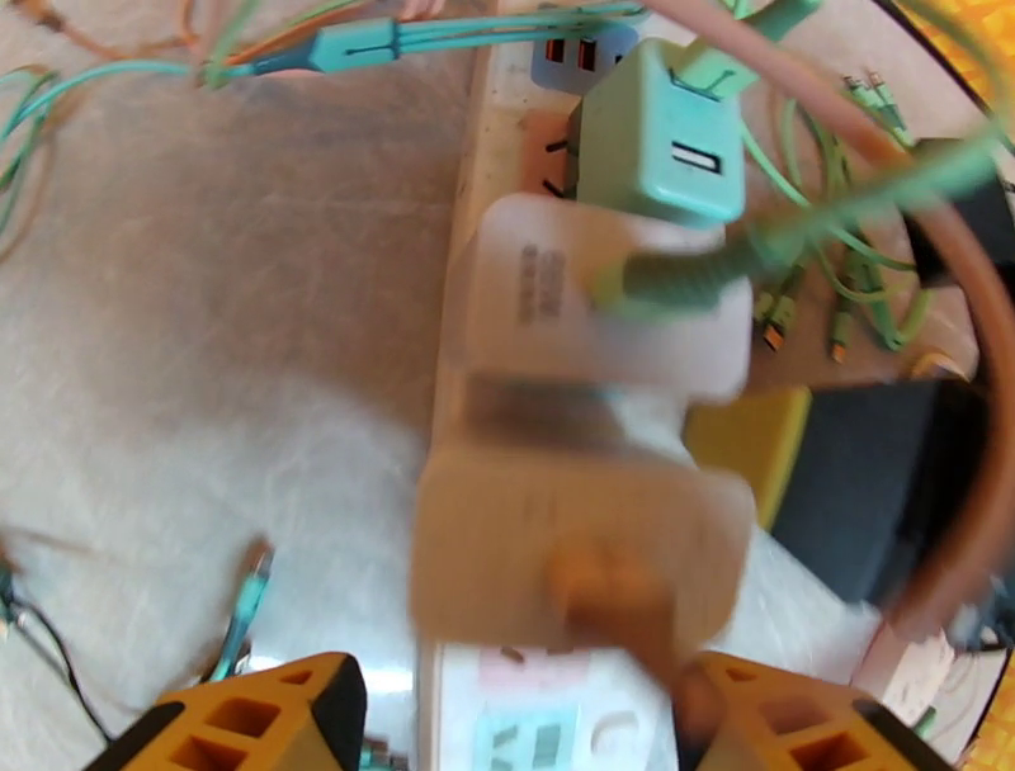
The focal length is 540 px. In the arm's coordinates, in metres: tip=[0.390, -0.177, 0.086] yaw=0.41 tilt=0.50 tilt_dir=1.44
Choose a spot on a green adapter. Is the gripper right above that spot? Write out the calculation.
Green adapter: pixel (660, 146)
Spot straight below the gripper: (451, 551)
Offset right in the picture ~ 0.024 m
Offset up in the picture ~ 0.096 m
Picture right, in the arm's axes = (cos(yaw), sin(yaw)) = (cos(0.41), sin(0.41)) = (0.917, 0.399)
Picture up, in the arm's axes = (-sin(yaw), cos(yaw)) = (-0.399, 0.917)
Move = offset right * picture right + offset up * picture up = 0.024 * (0.917, 0.399) + 0.096 * (-0.399, 0.917) = (-0.016, 0.098) m
Goal = tip + move = (0.390, -0.177) + (-0.016, 0.098) = (0.374, -0.079) m
Distance to move = sqrt((-0.016)**2 + 0.098**2) = 0.099 m
Lined up (within 0.02 m)? 0.099 >= 0.02, so no
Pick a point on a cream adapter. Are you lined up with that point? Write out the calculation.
Cream adapter: pixel (489, 545)
Spot straight below the gripper: (451, 551)
Offset right in the picture ~ -0.009 m (measured in the arm's xy plane; from this camera angle, the point appears right of the landing spot)
Offset up in the picture ~ 0.029 m
Picture right, in the arm's axes = (cos(yaw), sin(yaw)) = (cos(0.41), sin(0.41)) = (0.917, 0.399)
Picture up, in the arm's axes = (-sin(yaw), cos(yaw)) = (-0.399, 0.917)
Move = offset right * picture right + offset up * picture up = -0.009 * (0.917, 0.399) + 0.029 * (-0.399, 0.917) = (-0.020, 0.023) m
Goal = tip + move = (0.390, -0.177) + (-0.020, 0.023) = (0.370, -0.154) m
Distance to move = sqrt((-0.020)**2 + 0.023**2) = 0.030 m
Lined up (within 0.02 m)? 0.030 >= 0.02, so no
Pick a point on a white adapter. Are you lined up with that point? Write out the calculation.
White adapter: pixel (595, 297)
Spot straight below the gripper: (451, 551)
Offset right in the picture ~ 0.008 m
Offset up in the picture ~ 0.065 m
Picture right, in the arm's axes = (cos(yaw), sin(yaw)) = (cos(0.41), sin(0.41)) = (0.917, 0.399)
Picture up, in the arm's axes = (-sin(yaw), cos(yaw)) = (-0.399, 0.917)
Move = offset right * picture right + offset up * picture up = 0.008 * (0.917, 0.399) + 0.065 * (-0.399, 0.917) = (-0.019, 0.063) m
Goal = tip + move = (0.390, -0.177) + (-0.019, 0.063) = (0.371, -0.114) m
Distance to move = sqrt((-0.019)**2 + 0.063**2) = 0.066 m
Lined up (within 0.02 m)? 0.066 >= 0.02, so no
